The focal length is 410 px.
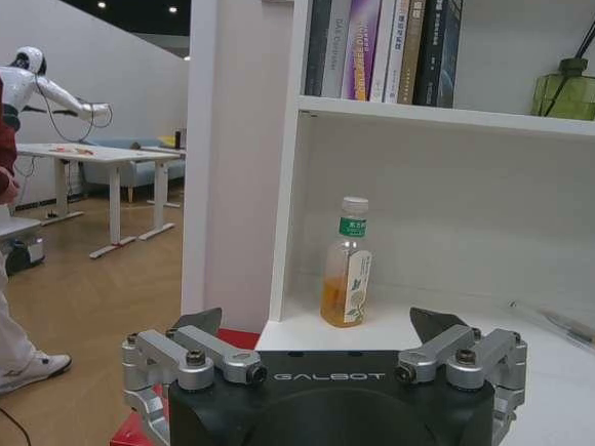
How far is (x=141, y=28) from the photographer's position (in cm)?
567.8

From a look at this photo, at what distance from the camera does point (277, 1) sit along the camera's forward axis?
2.534ft

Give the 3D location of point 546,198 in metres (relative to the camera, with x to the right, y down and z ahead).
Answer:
(0.479, -0.047, 0.774)

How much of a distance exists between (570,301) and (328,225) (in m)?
0.51

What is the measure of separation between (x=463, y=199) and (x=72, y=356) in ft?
5.83

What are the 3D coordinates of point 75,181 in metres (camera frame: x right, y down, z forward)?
(-2.758, -0.509, 4.980)

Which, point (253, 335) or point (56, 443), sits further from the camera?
point (56, 443)

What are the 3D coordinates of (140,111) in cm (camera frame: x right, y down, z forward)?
(-224.3, -159.3, 572.7)

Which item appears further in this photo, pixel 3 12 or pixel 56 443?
pixel 3 12

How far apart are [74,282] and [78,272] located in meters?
0.20

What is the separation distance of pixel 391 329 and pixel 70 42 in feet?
17.24

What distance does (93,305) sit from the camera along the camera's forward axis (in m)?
2.29

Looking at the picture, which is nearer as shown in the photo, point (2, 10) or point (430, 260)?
point (430, 260)

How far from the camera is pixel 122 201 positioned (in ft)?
16.41

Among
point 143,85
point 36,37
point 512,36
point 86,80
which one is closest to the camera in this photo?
point 512,36

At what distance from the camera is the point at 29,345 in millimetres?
1540

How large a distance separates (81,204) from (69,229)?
3.668 ft

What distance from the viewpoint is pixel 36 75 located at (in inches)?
107.40

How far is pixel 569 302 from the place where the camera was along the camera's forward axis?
31.80 inches

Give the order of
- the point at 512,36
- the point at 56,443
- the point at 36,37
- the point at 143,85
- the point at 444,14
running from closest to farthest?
1. the point at 444,14
2. the point at 512,36
3. the point at 56,443
4. the point at 36,37
5. the point at 143,85

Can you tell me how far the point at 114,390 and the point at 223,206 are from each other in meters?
1.15

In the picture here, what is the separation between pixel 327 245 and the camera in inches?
33.28

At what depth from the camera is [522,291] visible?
2.679ft
